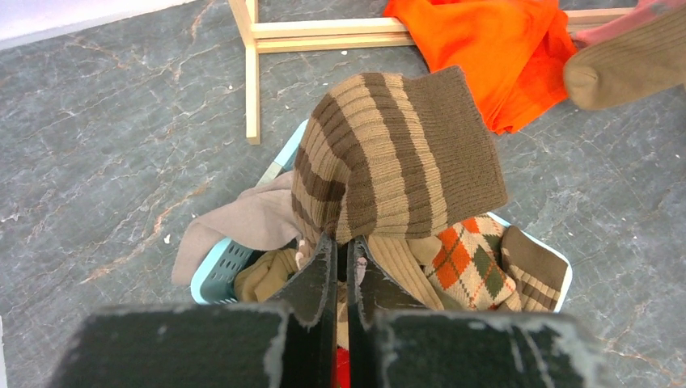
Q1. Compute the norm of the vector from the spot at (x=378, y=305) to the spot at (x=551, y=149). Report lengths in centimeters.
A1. 45.6 cm

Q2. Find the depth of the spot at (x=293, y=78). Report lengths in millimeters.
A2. 459 mm

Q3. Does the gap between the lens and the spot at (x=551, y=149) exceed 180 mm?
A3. yes

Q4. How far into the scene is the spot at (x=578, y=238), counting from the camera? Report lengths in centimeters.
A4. 41.5 cm

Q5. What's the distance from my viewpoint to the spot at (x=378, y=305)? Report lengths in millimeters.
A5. 75 mm

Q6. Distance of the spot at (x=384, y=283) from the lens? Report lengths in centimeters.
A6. 8.9 cm

